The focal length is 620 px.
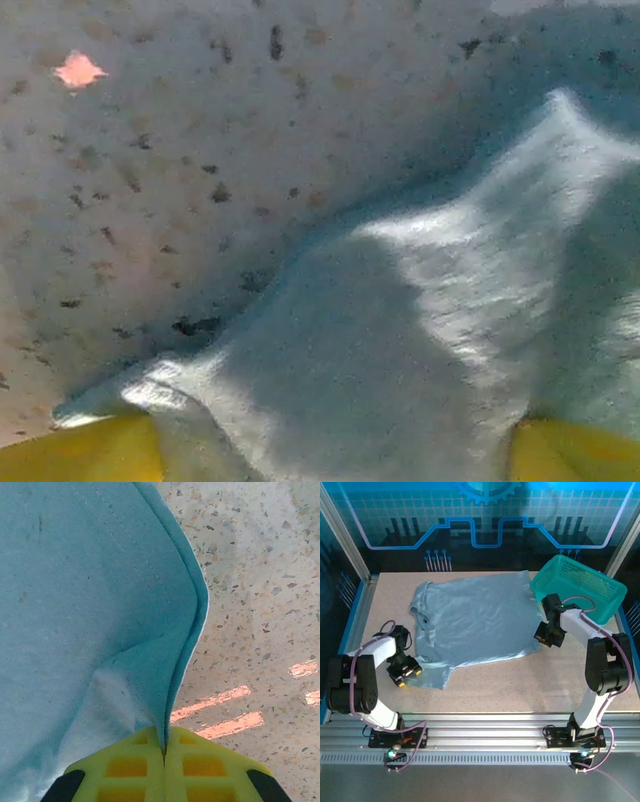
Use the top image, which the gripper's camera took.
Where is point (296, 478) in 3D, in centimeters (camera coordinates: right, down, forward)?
(-0.4, 3.5, 9.3)

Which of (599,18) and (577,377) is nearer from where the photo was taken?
(599,18)

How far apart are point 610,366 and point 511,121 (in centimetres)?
3.7

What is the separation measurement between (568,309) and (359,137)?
34 mm

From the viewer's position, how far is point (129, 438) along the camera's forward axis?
84mm

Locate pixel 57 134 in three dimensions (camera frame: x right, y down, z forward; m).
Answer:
(-0.029, -0.012, 0.067)

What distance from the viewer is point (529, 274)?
2.84 inches

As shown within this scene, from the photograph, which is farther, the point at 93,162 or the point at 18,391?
the point at 18,391

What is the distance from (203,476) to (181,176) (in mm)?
50

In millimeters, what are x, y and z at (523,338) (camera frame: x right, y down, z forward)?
(26, 12, 78)

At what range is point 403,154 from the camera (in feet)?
0.219

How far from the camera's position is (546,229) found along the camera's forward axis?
0.069 meters

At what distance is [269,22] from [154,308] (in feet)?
0.130

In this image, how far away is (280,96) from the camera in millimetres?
64

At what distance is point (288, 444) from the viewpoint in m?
0.089

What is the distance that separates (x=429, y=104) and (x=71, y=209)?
4.3 centimetres

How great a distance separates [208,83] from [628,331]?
0.058 m

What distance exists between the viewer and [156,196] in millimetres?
71

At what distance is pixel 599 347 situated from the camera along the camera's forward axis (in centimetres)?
7.8

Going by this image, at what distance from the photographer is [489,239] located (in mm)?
69

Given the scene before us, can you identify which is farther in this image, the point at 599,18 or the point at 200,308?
the point at 200,308
